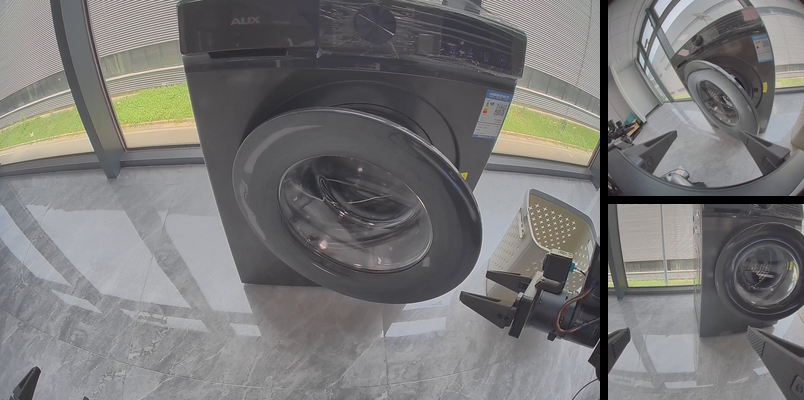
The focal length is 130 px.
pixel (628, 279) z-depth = 115.5 cm
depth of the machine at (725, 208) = 40.8 cm
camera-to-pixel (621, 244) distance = 93.4 cm
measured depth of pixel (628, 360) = 63.1 cm
